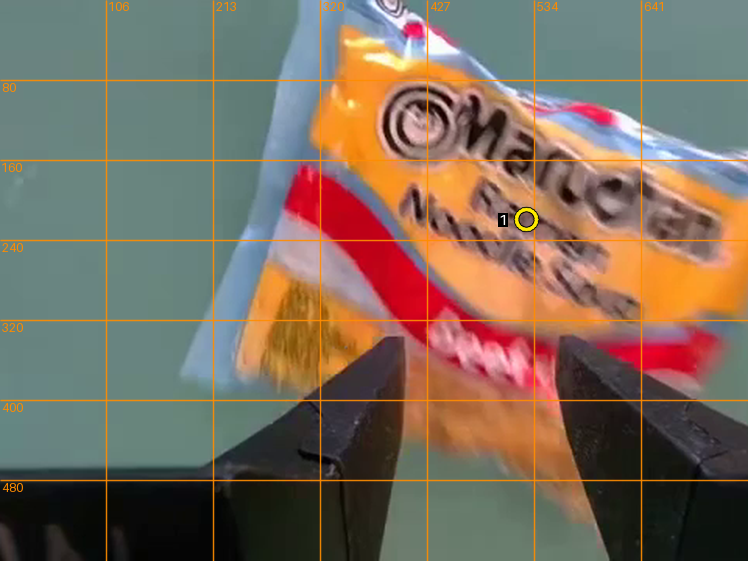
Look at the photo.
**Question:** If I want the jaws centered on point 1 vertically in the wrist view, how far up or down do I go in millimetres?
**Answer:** 27 millimeters up

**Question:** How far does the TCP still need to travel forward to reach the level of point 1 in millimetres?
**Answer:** Around 25 millimeters

